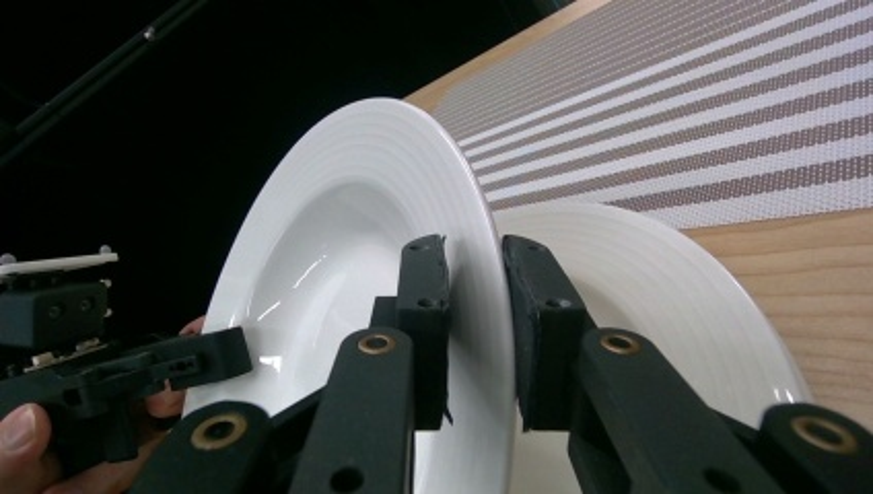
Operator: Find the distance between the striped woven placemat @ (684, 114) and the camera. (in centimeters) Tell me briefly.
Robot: 24.5 cm, roughly.
